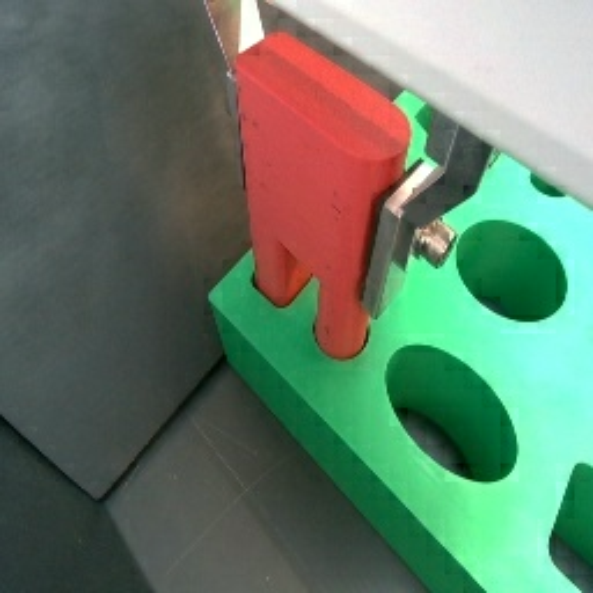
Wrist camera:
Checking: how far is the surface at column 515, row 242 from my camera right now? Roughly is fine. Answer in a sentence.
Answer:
Its depth is about 20 cm.
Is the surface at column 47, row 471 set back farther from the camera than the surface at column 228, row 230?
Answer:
No.
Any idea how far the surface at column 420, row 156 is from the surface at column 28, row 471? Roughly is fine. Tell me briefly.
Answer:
Best guess: 25 cm.
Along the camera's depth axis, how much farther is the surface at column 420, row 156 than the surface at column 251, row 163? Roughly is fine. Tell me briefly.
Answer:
Close to 8 cm.
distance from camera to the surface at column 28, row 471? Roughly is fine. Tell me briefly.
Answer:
About 16 cm.
